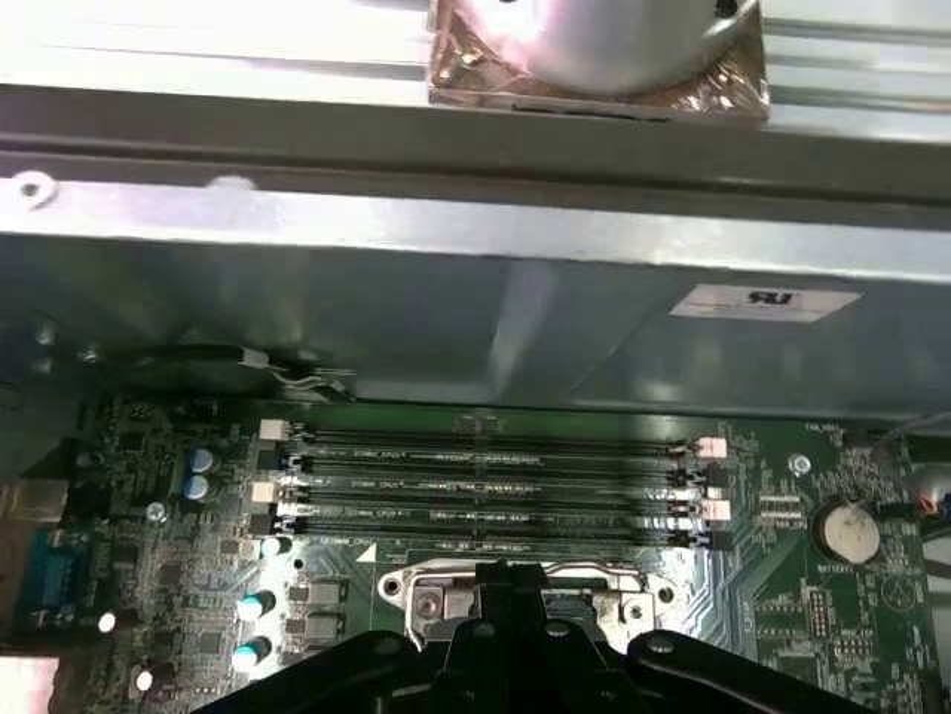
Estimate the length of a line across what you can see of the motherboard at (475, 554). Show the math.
Real size ≈ 30.7 cm
Edges: (39, 554), (922, 554)
Apparent size = 922 - 39 = 883 px
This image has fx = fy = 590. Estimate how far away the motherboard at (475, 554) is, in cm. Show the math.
Distance from the camera = focal length × real size / apparent size = 590 × 30.7 / 883 = 20.5 cm
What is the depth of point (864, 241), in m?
0.073
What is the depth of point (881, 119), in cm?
12.7
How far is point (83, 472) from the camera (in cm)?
20.1
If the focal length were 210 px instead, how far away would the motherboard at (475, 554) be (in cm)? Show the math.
Distance from the camera = focal length × real size / apparent size = 210 × 30.7 / 883 = 7.3 cm
